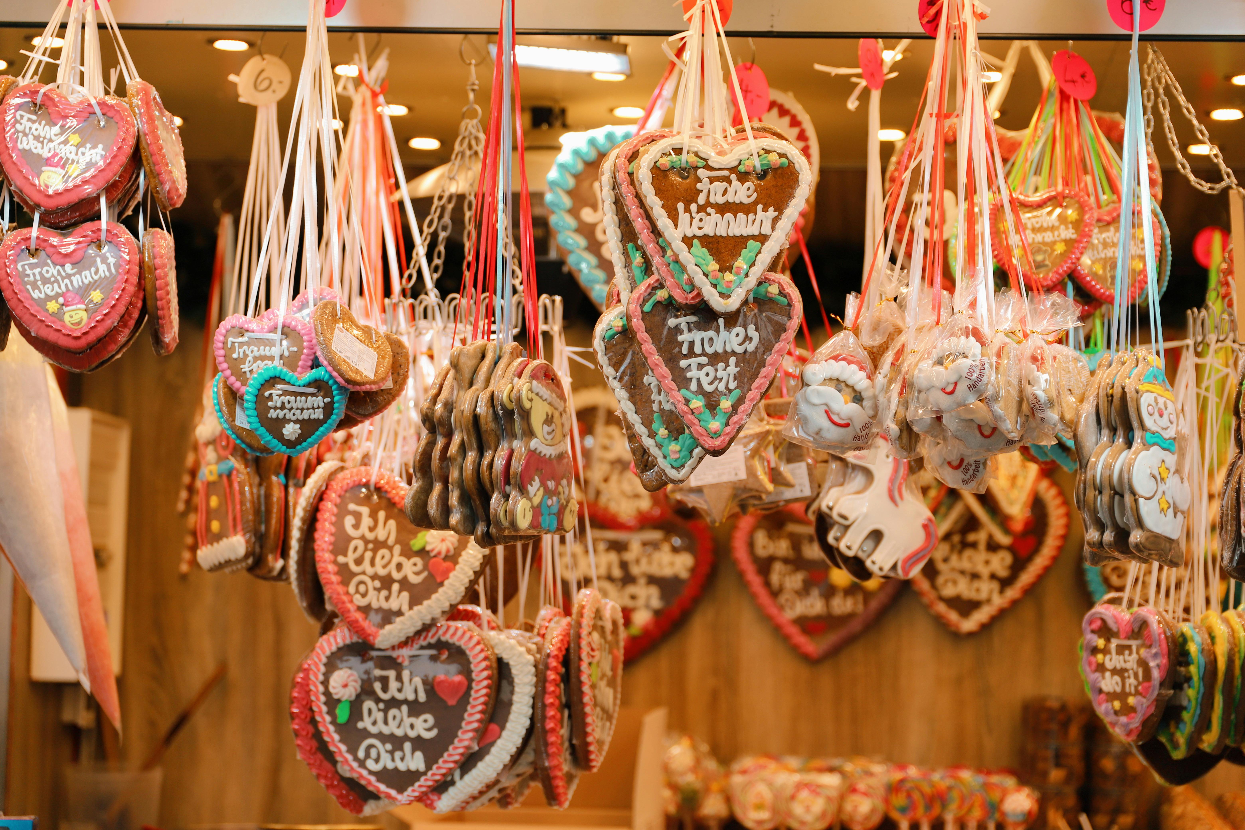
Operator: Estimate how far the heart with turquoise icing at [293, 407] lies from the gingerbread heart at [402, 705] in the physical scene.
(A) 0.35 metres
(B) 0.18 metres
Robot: A
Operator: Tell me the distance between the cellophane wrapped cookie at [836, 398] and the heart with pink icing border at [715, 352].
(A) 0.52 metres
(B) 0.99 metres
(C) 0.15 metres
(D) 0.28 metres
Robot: C
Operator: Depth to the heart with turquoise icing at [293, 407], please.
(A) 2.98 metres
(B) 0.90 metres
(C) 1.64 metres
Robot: C
